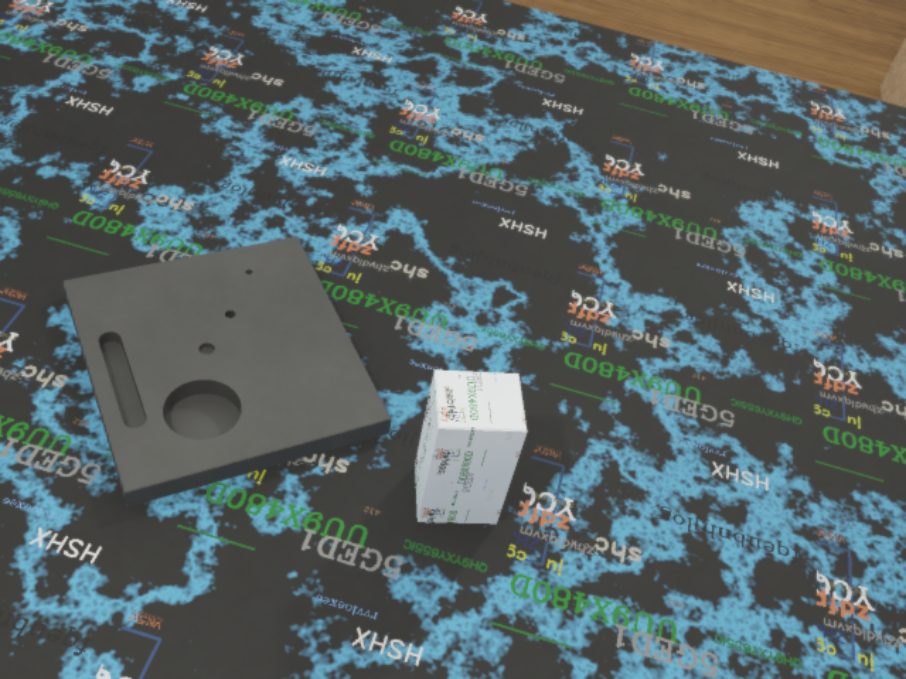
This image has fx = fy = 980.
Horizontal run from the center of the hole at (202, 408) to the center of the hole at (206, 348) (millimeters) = 42
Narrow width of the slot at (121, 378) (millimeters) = 12
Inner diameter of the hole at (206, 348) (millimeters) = 9
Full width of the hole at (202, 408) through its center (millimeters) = 40
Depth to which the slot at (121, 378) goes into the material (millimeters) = 8
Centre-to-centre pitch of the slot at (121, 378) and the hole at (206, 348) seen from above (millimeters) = 48
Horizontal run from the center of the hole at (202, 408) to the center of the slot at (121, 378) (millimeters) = 47
